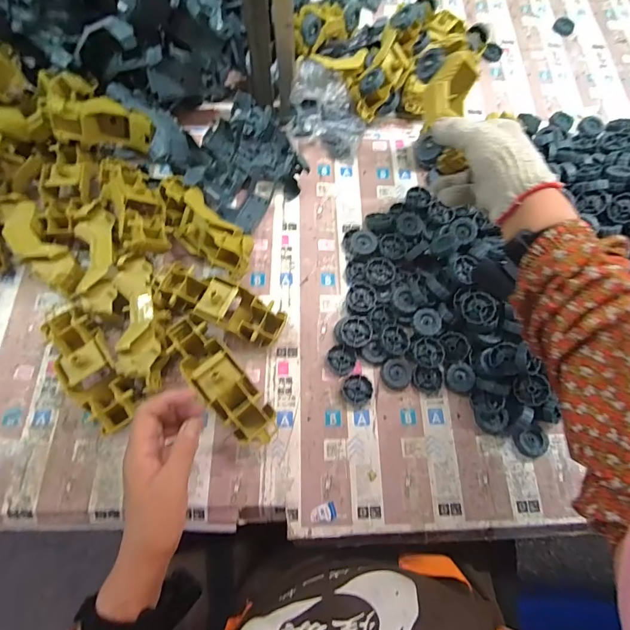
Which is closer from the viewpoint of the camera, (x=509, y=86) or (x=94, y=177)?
(x=94, y=177)

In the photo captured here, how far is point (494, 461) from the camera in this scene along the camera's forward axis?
0.465 meters

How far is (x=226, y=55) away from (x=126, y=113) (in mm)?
199

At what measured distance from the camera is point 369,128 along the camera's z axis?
630mm

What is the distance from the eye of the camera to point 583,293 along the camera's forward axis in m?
0.305

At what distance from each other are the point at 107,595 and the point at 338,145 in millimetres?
609

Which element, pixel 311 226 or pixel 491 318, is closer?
pixel 491 318

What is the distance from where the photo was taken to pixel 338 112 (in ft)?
1.956

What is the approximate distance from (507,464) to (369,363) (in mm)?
208

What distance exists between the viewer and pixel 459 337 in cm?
48.8

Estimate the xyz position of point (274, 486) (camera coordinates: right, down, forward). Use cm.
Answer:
(-4.7, 20.0, 43.8)

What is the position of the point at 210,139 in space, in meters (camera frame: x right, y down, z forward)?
(-0.159, -0.267, 0.570)

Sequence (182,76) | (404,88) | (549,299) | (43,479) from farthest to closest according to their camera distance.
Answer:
(404,88) > (182,76) > (43,479) > (549,299)

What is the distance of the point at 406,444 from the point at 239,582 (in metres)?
0.261

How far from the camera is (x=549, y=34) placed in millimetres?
744

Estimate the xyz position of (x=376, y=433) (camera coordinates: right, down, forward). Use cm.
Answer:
(7.6, 14.7, 46.6)

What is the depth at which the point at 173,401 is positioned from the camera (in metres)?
0.370

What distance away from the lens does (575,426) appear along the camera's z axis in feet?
0.957

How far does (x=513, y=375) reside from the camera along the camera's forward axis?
468 mm

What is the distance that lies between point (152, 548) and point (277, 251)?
1.231 ft

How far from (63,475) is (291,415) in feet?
0.898

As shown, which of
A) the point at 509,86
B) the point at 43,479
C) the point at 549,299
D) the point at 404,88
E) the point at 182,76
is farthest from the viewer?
the point at 509,86

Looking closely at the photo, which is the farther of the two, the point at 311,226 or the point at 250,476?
the point at 311,226
